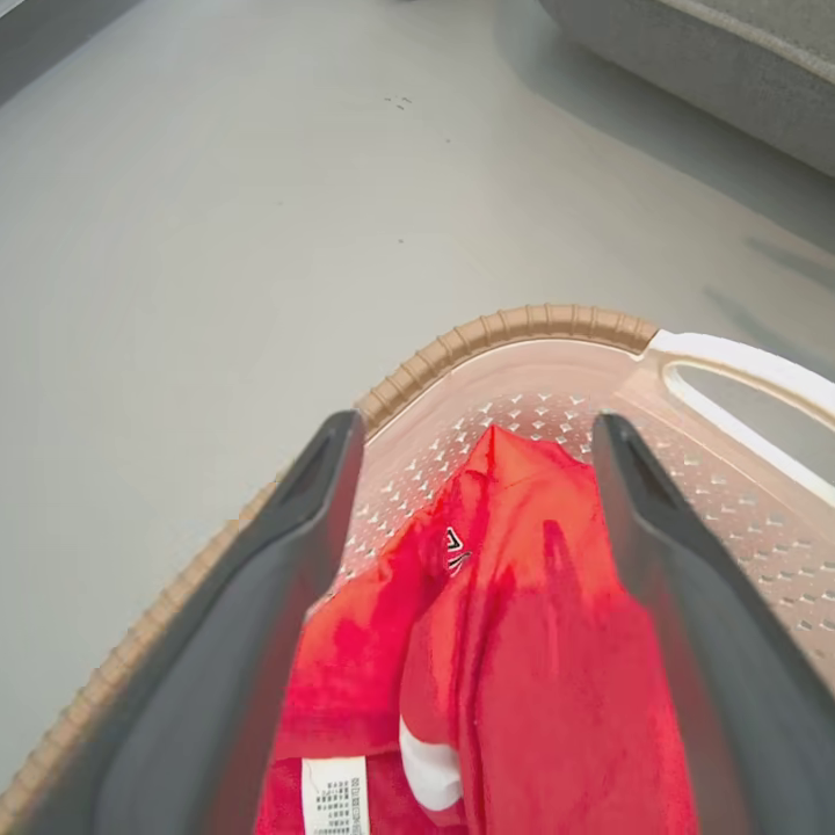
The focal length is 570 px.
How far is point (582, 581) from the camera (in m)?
0.22
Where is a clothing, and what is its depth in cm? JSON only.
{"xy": [518, 650], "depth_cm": 21.5}
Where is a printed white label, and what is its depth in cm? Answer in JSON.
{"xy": [334, 794], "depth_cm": 22.9}
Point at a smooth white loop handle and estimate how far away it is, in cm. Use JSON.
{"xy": [822, 405], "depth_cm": 16.7}
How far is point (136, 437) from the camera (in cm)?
35.1
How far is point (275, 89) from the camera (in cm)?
44.4
